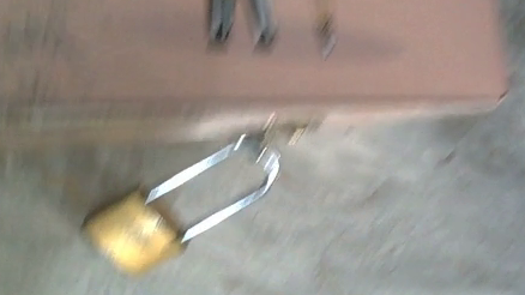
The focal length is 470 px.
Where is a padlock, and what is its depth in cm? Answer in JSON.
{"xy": [134, 229], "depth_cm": 17.2}
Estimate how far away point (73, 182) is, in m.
0.177
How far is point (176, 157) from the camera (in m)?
0.203
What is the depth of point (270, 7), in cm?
13.5
